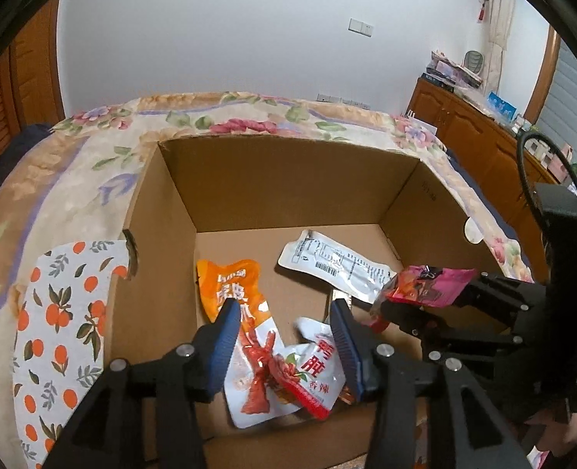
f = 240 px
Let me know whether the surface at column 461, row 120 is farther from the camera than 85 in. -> Nope
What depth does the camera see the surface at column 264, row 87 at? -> About 1.319 m
